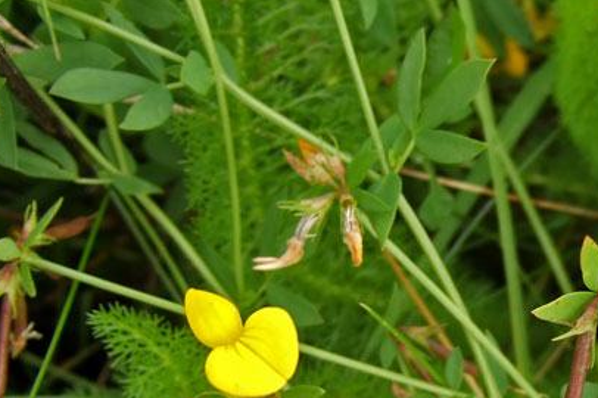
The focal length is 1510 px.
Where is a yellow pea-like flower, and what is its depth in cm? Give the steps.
Pixel: (243, 345)
Edges: (186, 299), (289, 379)
Size in the image = sqrt((289 - 186)**2 + (379 - 299)**2) = 130 px
Actual size ~ 1.3 cm
Depth = focal length * actual size / size in the image = 1510 * 1.3 / 130 = 15.1 cm
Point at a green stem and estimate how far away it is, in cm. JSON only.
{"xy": [211, 56], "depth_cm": 16.8}
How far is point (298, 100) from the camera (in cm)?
19.9
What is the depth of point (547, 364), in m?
0.21
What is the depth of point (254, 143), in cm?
20.0
